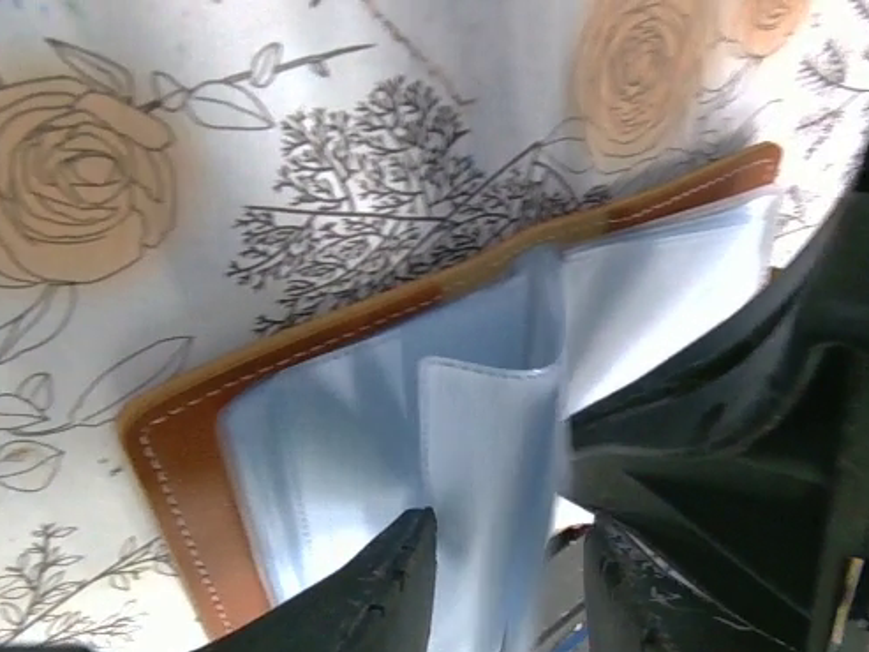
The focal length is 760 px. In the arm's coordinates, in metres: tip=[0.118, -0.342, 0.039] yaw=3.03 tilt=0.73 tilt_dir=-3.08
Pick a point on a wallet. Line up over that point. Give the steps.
Wallet: at (390, 409)
Spot straight below the gripper: (500, 522)
Error right in the image: about -0.009 m
Error up in the image: about 0.021 m
Image right, in the arm's axes = (cos(yaw), sin(yaw)) = (cos(3.03), sin(3.03)) = (-0.994, 0.111)
Image up, in the arm's axes = (-sin(yaw), cos(yaw)) = (-0.111, -0.994)
Move = error right * image right + error up * image up = -0.009 * (-0.994, 0.111) + 0.021 * (-0.111, -0.994) = (0.007, -0.022) m
New position = tip + move = (0.118, -0.342) + (0.007, -0.022) = (0.125, -0.364) m
Distance to move = sqrt(0.007^2 + (-0.022)^2) = 0.023 m
Lined up before moving (within 0.02 m)? 0.023 >= 0.02, so no
